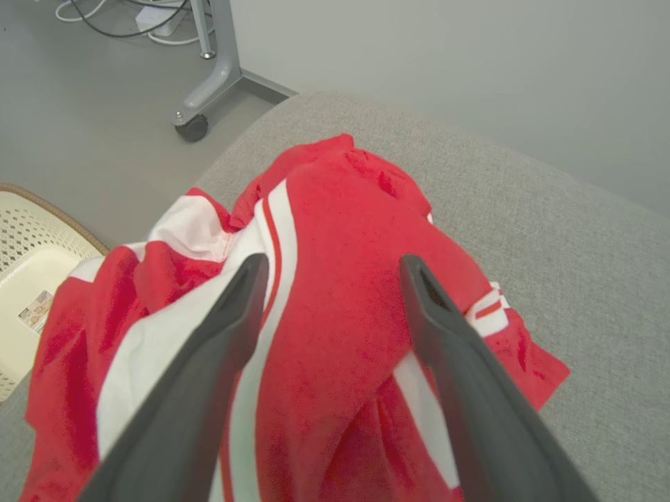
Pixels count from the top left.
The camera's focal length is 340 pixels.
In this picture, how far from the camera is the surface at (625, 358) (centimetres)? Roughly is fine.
The surface at (625, 358) sits about 20 centimetres away.
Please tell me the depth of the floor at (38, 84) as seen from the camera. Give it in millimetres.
849 millimetres from the camera.
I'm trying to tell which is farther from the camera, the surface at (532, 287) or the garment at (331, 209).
That's the surface at (532, 287).
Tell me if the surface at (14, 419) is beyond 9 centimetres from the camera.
yes
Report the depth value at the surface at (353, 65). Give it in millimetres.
Depth: 609 millimetres.
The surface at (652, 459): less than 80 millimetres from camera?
no
